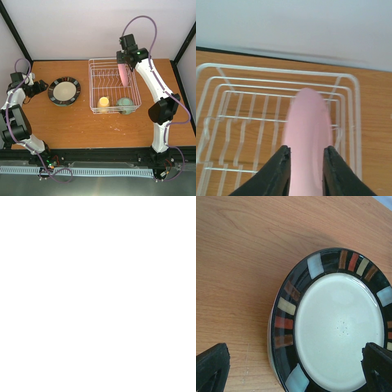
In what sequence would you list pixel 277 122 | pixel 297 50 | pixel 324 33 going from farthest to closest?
pixel 297 50, pixel 277 122, pixel 324 33

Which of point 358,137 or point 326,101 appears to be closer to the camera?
point 358,137

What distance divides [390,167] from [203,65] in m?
0.530

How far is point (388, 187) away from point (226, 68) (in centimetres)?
48.7

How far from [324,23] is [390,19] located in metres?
0.127

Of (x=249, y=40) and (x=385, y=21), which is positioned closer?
(x=385, y=21)

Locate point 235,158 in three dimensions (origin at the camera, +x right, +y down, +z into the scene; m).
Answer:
(-0.128, 0.134, 0.362)

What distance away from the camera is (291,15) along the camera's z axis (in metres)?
0.329

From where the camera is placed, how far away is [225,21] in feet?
1.245

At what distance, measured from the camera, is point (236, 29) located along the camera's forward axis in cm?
40.0

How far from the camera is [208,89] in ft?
1.402

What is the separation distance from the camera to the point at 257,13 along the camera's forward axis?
34.0 centimetres

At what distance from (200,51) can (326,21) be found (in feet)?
1.185

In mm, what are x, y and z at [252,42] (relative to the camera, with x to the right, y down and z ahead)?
(-110, -148, 432)

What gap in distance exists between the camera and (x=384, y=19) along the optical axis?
0.294 meters

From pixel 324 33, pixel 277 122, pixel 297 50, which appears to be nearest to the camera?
pixel 324 33

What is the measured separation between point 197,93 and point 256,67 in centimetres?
16.1

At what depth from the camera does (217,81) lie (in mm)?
435

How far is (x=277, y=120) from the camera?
0.389 meters

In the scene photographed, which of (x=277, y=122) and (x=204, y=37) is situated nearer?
(x=277, y=122)

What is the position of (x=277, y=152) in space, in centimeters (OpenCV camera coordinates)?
(-0.8, 2.6, 7.8)

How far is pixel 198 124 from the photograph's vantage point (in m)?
0.394

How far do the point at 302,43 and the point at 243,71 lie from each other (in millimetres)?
177
